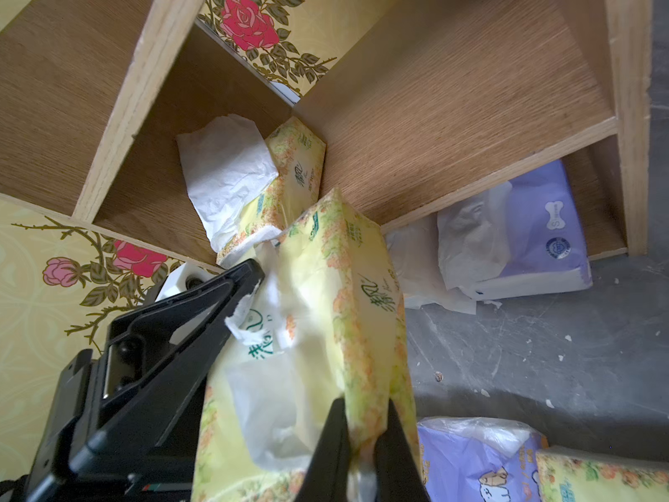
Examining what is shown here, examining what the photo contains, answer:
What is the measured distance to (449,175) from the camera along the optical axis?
177 mm

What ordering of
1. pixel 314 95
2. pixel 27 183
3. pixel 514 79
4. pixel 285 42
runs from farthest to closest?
pixel 285 42 → pixel 314 95 → pixel 27 183 → pixel 514 79

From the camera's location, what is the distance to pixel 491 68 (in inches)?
7.19

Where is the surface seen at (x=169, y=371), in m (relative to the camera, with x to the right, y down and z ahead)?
(-0.067, 0.046, 0.121)

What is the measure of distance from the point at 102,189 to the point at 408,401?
0.701 feet

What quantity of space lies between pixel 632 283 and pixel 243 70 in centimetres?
46.6

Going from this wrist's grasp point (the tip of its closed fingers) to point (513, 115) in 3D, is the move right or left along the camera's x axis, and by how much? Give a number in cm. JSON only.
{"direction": "right", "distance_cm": 9.8}

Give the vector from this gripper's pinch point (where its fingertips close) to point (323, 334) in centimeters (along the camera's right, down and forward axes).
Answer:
(-1.2, -2.3, 0.9)

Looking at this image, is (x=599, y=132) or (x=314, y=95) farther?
(x=314, y=95)

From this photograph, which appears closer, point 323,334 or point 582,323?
point 323,334

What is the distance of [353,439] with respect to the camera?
0.074 metres

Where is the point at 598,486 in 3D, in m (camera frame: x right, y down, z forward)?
(0.164, 0.137, 0.161)

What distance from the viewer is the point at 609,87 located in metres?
0.112

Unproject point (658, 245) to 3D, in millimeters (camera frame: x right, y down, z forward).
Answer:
(267, -4, 210)

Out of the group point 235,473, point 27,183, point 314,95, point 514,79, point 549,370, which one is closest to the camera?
point 235,473

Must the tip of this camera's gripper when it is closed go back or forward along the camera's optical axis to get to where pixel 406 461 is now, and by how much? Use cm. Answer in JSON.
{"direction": "back", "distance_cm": 2.8}

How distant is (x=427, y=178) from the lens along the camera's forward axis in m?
0.190

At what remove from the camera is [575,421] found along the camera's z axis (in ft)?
0.695

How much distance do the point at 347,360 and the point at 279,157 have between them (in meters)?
0.207

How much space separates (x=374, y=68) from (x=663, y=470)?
36.3 centimetres

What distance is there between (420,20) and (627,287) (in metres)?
0.288

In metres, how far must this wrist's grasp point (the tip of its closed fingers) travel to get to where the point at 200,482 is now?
0.069

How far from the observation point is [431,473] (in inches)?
9.07

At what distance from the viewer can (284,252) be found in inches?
5.90

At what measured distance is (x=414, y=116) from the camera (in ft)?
0.730

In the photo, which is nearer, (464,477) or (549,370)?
(464,477)

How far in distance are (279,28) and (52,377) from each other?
2.376 feet
